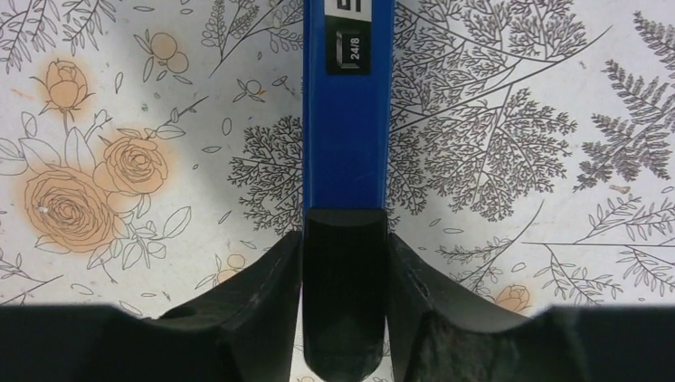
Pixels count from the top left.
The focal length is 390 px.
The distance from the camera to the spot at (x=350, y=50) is 109 mm.
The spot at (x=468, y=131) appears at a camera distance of 161 mm.
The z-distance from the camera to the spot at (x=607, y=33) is 145 mm.
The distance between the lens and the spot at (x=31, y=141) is 165 mm.
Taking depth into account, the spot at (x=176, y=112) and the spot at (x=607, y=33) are 170 mm apart.
